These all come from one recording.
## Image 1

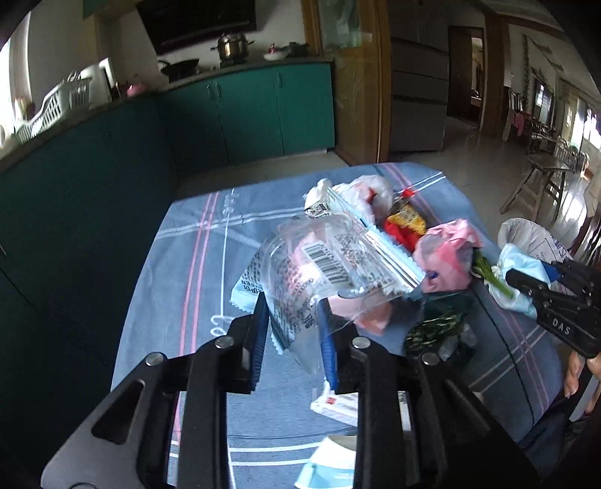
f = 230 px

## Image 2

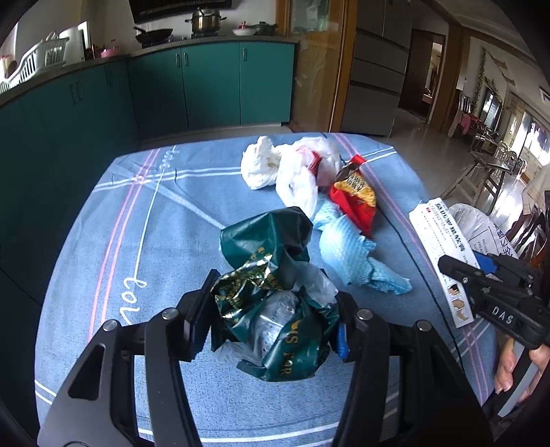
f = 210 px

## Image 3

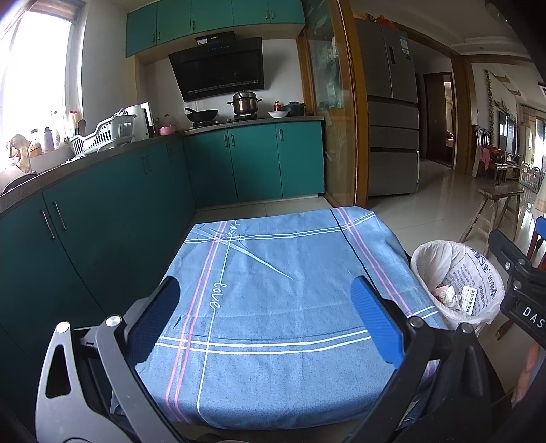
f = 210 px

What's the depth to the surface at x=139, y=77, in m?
1.512 m

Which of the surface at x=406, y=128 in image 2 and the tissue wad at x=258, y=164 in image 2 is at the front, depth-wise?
The tissue wad at x=258, y=164 in image 2

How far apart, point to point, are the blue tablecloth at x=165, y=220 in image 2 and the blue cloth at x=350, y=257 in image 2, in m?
0.192 m

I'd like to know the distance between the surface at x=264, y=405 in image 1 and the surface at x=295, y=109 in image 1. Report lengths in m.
1.716 m

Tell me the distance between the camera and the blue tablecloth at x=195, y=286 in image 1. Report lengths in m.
0.259 m

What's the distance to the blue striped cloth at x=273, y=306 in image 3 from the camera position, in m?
0.324 m

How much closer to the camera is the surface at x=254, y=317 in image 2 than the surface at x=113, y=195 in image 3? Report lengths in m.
0.659 m

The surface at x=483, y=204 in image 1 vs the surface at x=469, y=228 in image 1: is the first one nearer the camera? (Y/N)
N

